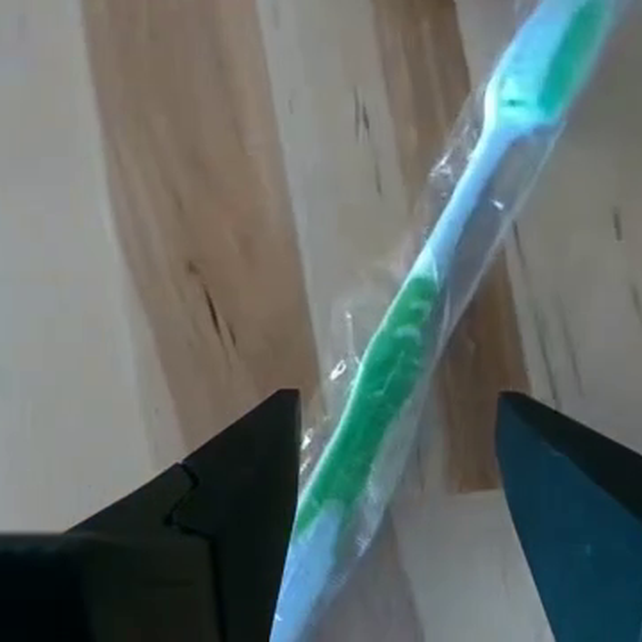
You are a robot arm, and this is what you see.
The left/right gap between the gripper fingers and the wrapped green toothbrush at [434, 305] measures 0.9 centimeters right.
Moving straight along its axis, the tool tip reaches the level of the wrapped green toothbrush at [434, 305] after 2.1 centimeters.
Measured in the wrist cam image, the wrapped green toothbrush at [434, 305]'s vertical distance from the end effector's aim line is 1.7 centimeters up.
